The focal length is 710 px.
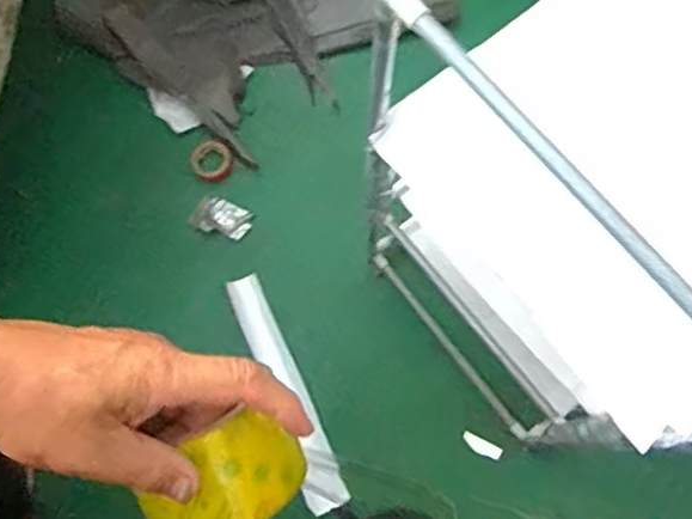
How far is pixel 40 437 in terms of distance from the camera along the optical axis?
1.033ft

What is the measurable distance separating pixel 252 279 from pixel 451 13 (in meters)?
0.453

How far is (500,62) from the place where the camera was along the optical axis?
0.515m

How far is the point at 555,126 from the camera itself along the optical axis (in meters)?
0.521

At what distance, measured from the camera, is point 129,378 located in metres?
0.326

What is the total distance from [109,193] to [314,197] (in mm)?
248

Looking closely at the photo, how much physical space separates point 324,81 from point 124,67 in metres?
0.263

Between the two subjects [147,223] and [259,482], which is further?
[147,223]

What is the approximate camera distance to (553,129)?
522 millimetres

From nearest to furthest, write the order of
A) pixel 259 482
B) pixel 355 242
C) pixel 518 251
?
pixel 259 482, pixel 518 251, pixel 355 242

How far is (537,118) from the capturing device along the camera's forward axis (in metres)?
0.518

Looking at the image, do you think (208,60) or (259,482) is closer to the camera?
(259,482)

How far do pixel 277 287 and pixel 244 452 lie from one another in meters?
0.506

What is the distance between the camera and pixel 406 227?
2.707ft

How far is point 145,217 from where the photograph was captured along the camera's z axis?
85.0 cm

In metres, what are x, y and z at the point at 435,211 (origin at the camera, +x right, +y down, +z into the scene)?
(0.104, -0.056, 0.827)

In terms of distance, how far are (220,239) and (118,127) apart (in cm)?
18.6

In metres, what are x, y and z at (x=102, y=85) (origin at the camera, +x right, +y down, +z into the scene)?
(-0.309, -0.220, 0.903)

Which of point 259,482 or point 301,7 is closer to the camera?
point 259,482

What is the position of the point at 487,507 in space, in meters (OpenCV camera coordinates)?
(0.157, 0.277, 0.793)

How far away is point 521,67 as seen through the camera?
1.696 ft

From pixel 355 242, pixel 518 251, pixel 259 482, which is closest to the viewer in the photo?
pixel 259 482

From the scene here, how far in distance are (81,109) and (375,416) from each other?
0.511 m
